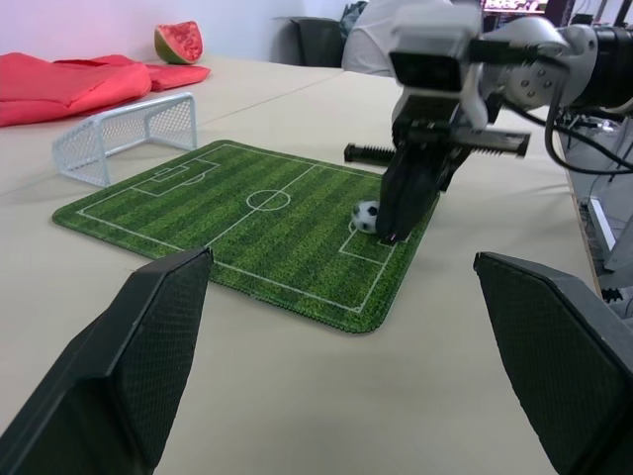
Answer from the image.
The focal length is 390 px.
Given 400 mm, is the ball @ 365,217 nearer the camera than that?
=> Yep.
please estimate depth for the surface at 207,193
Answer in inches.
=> 12.0 in, roughly.
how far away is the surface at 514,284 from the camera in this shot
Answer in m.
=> Depth: 0.084 m.
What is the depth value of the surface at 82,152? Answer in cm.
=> The depth is 33.7 cm.
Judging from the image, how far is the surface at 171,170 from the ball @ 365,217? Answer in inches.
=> About 7.2 in.
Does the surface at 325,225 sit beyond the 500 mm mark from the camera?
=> Nope.
